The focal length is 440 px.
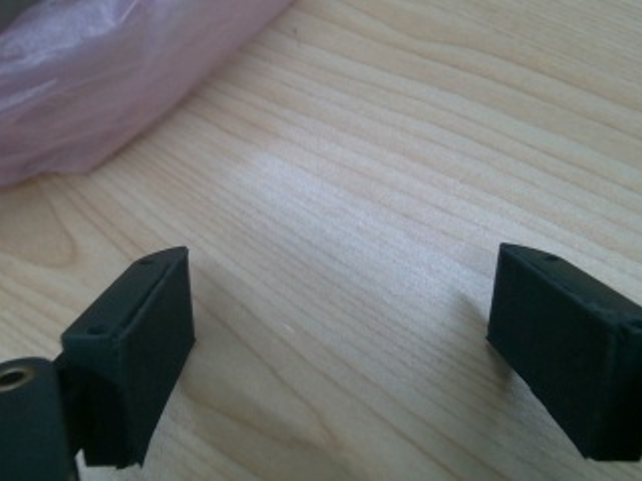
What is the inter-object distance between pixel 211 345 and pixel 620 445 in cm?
8.7

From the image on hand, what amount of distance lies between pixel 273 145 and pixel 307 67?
0.108 feet

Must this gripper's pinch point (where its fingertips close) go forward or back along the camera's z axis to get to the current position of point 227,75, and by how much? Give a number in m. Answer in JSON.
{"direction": "forward", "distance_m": 0.034}

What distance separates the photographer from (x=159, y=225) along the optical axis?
0.410ft

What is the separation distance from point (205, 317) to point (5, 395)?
0.202ft

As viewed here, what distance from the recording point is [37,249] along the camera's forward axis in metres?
0.122

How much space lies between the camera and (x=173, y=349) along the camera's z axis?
0.266 ft

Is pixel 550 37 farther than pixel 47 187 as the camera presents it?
Yes

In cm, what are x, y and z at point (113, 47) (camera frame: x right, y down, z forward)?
(-6.3, -5.9, 13.0)

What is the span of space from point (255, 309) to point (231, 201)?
1.30 inches

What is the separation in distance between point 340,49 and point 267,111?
0.036 meters

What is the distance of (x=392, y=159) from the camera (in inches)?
5.28

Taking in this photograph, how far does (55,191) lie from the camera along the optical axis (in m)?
0.129

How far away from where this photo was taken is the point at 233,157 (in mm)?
134

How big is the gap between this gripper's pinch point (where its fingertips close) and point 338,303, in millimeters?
11

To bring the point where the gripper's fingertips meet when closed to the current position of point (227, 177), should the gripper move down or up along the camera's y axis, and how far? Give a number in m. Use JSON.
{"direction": "up", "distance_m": 0.026}

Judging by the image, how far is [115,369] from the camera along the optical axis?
62mm

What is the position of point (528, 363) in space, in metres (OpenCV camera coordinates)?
(0.039, 0.023, 0.082)

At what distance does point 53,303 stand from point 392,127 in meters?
0.111

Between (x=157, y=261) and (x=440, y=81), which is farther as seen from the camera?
(x=440, y=81)

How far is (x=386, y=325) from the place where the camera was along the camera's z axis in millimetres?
115

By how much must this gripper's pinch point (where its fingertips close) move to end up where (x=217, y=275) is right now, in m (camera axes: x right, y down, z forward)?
(-0.033, 0.003, 0.006)

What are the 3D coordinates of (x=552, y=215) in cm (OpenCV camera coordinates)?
(6.6, -0.7, 12.7)

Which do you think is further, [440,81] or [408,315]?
[440,81]

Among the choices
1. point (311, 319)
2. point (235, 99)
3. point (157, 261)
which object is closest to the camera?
point (157, 261)

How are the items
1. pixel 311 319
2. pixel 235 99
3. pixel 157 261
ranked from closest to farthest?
pixel 157 261 < pixel 311 319 < pixel 235 99

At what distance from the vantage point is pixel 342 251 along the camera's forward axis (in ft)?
0.395
